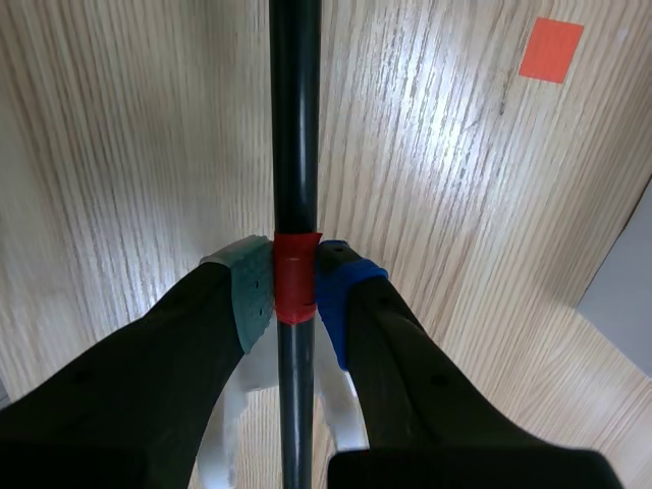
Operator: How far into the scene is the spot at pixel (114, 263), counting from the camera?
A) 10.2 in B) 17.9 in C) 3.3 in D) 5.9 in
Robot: D
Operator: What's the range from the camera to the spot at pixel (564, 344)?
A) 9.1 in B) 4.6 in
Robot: A
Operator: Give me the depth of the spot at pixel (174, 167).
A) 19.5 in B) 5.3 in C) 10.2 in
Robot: B
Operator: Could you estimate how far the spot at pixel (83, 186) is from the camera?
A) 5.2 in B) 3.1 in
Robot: A
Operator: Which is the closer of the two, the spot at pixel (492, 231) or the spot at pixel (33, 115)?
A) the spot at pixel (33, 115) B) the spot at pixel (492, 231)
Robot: A
